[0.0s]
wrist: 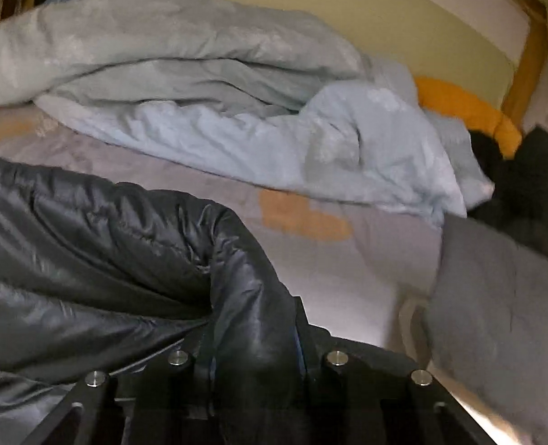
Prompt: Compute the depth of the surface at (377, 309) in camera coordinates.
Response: Roughly 0.273m

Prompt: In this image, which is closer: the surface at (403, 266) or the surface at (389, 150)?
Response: The surface at (403, 266)

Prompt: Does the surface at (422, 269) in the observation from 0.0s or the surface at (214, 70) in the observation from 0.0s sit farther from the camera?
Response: The surface at (214, 70) in the observation from 0.0s

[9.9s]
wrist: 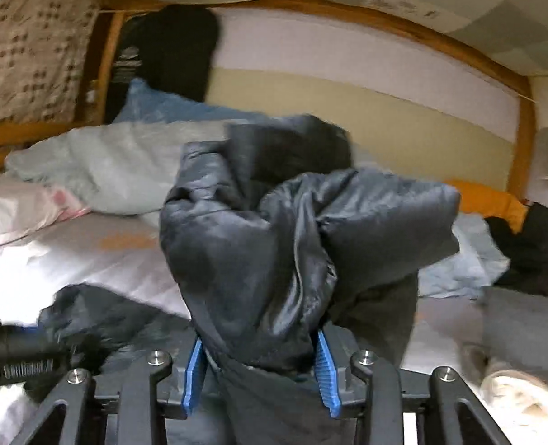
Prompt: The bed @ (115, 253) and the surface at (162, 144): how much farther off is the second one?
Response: Roughly 0.238m

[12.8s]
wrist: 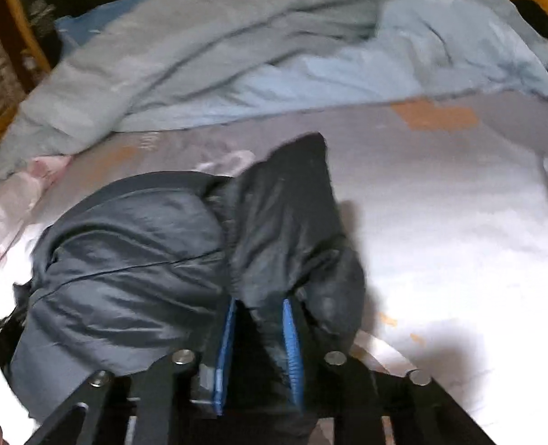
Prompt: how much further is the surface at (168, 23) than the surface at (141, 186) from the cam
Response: Roughly 0.311m

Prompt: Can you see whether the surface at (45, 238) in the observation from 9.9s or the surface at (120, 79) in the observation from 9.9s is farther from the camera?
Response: The surface at (120, 79) in the observation from 9.9s

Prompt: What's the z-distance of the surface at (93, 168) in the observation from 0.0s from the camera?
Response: Roughly 0.341m

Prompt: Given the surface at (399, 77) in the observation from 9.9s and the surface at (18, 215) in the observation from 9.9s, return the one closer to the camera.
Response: The surface at (18, 215) in the observation from 9.9s

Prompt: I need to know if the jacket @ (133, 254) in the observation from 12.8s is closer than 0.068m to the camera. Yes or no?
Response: No

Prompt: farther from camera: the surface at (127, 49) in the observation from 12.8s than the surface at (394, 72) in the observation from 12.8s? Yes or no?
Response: Yes

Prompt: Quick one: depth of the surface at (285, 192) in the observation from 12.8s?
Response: Roughly 0.152m

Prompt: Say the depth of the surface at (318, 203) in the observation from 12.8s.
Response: Roughly 0.151m

